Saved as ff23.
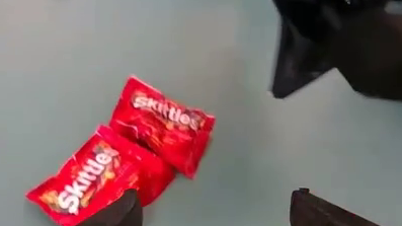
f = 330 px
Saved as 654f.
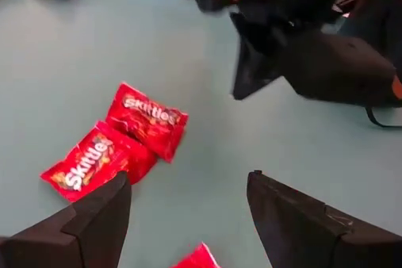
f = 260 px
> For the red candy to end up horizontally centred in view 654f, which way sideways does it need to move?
right
